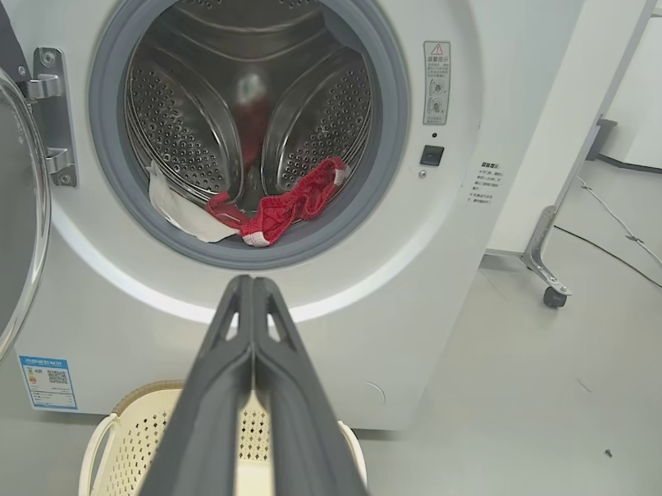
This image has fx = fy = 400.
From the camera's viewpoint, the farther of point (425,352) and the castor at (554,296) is the castor at (554,296).
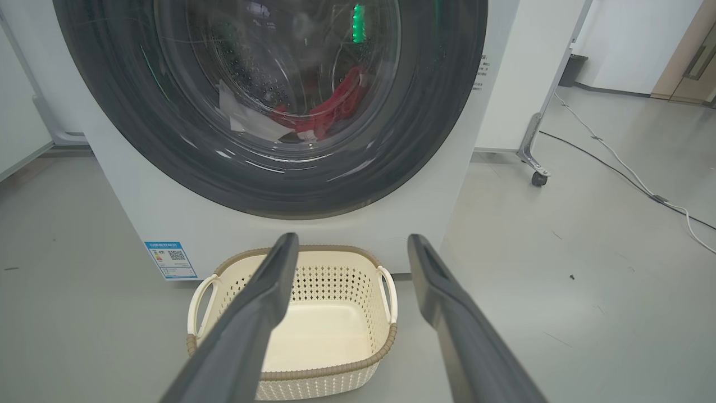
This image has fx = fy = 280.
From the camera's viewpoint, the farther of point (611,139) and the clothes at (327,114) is point (611,139).
